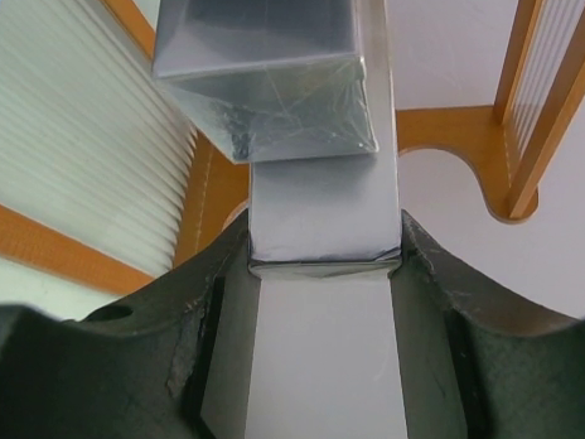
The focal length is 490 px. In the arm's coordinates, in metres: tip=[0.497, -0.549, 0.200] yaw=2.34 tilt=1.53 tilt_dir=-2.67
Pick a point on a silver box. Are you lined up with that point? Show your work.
Silver box: pixel (324, 216)
Going straight down, the gripper lands: left of the picture
Offset right in the picture ≈ -0.027 m (measured in the arm's xy plane; from this camera angle, the point appears right of the landing spot)
Offset up in the picture ≈ -0.008 m
Picture right, in the arm's axes = (cos(yaw), sin(yaw)) = (cos(2.34), sin(2.34)) = (-0.696, 0.718)
Picture up, in the arm's axes = (-sin(yaw), cos(yaw)) = (-0.718, -0.696)
Move = offset right × picture right + offset up × picture up = -0.027 × (-0.696, 0.718) + (-0.008) × (-0.718, -0.696) = (0.025, -0.014) m
Goal = tip + move = (0.497, -0.549) + (0.025, -0.014) = (0.522, -0.563) m
Distance to move = √(0.025² + (-0.014)²) = 0.029 m
Lined up (within 0.02 m)? 0.029 ≥ 0.02, so no
